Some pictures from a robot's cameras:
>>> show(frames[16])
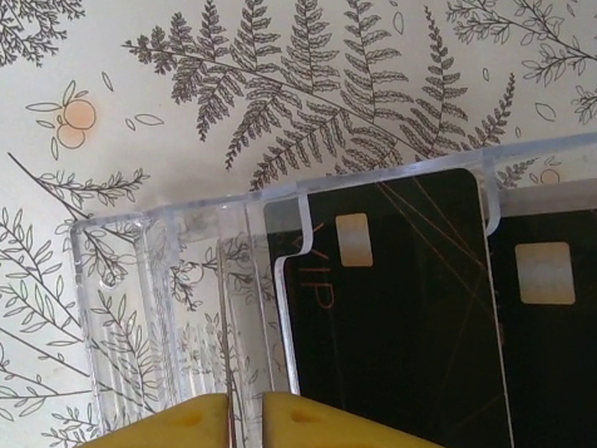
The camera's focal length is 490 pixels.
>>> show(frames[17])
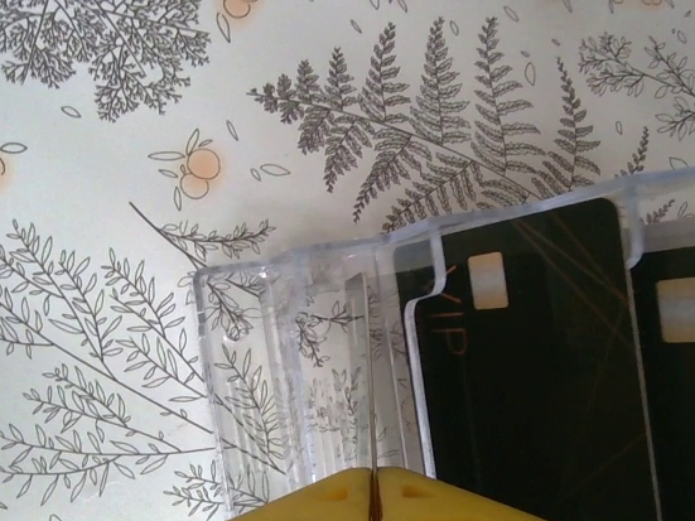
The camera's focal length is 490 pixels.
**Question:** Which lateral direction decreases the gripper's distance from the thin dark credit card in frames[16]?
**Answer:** Right

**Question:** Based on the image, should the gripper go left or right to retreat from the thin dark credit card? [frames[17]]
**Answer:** Left

